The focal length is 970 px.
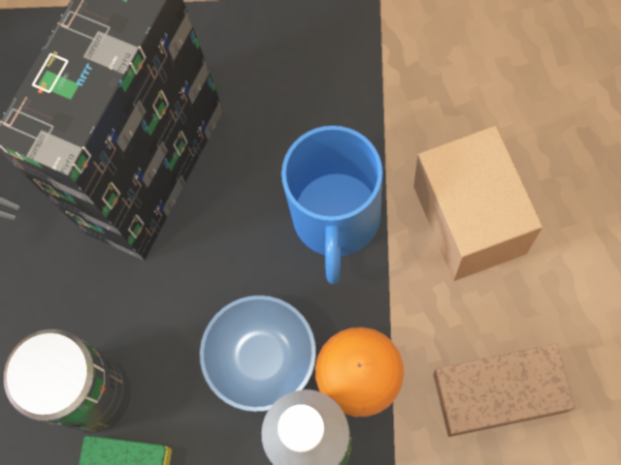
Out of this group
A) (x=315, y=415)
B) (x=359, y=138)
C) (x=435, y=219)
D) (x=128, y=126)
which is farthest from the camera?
(x=435, y=219)

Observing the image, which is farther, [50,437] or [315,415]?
[50,437]

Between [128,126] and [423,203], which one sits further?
[423,203]

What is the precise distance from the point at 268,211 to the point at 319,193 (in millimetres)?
48

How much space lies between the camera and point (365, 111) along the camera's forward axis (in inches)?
34.43

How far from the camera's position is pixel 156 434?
2.641 feet

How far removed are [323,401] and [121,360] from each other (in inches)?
8.50

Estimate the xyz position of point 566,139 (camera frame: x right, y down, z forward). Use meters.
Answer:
(0.225, -0.083, 0.856)

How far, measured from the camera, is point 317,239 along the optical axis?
0.798 meters

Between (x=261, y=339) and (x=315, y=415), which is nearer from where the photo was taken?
(x=315, y=415)

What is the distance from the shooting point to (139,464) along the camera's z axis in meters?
0.771

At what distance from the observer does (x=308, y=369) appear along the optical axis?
0.786 metres

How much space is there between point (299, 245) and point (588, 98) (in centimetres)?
29.0

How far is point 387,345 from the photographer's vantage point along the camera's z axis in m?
0.761

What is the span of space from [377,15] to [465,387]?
0.356m

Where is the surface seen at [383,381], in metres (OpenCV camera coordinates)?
(0.056, 0.114, 0.747)

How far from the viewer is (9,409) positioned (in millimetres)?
818

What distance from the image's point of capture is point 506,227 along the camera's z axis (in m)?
0.752

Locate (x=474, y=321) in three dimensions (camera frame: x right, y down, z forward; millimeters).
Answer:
(138, 75, 816)

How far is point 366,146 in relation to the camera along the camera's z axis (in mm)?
759

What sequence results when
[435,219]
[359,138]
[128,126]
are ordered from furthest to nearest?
[435,219]
[359,138]
[128,126]

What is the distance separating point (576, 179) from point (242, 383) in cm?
33.8

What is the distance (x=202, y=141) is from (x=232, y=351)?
0.188m
